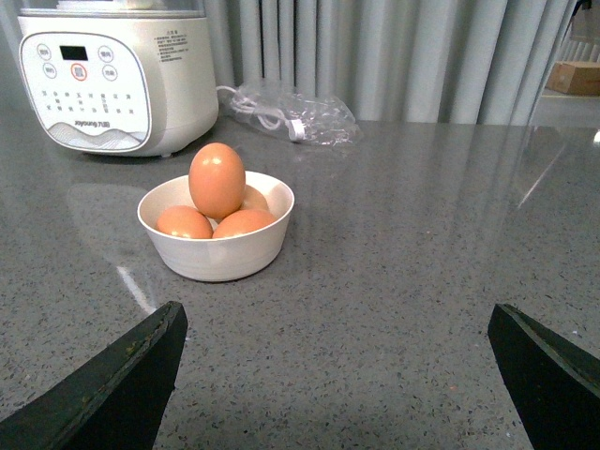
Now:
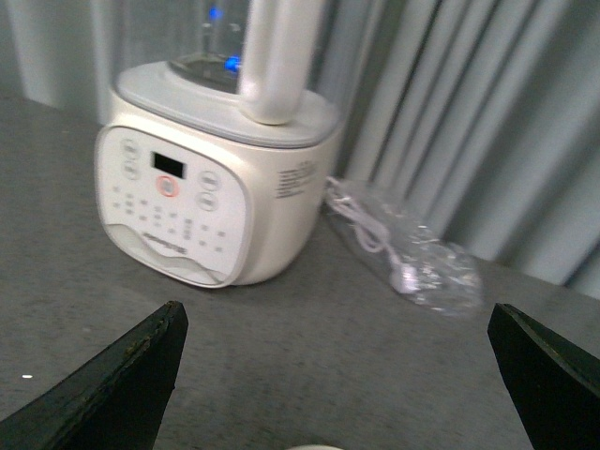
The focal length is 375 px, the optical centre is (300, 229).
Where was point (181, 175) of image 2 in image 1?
[85, 58]
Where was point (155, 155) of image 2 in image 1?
[62, 48]
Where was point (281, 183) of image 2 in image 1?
[160, 48]
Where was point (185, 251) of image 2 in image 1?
[108, 124]
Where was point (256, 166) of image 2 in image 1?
[134, 33]
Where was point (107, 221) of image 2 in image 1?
[47, 125]
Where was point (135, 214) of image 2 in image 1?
[64, 108]
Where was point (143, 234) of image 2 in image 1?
[75, 123]
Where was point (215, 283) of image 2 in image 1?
[139, 143]
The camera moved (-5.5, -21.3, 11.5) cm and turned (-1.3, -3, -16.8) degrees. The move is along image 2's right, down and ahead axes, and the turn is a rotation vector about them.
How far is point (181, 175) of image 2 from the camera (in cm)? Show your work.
In image 1: (85, 58)
Lens distortion: small
With the camera's turn undone = (85, 58) rotated by (1.3, 3, 16.8) degrees = (166, 0)
Shift in y = 0 - 175 = -175 px
Pixels from centre = 0 - 229 = -229 px
Depth = (focal length × move down - pixels from centre × move ahead) / shift = (375 × (-21.3) - (-229) × 11.5) / (-175) = (-7987.5 - (-2633.5)) / (-175) = -5354 / (-175) = 30.6 cm
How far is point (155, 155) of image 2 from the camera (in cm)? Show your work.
In image 1: (62, 48)
Lens distortion: small
With the camera's turn undone = (62, 48) rotated by (1.3, 3, 16.8) degrees = (147, -15)
Shift in y = -15 - 155 = -170 px
Pixels from centre = -15 - 229 = -244 px
Depth = (focal length × move down - pixels from centre × move ahead) / shift = (375 × (-21.3) - (-244) × 11.5) / (-170) = (-7987.5 - (-2806)) / (-170) = -5181.5 / (-170) = 30.5 cm
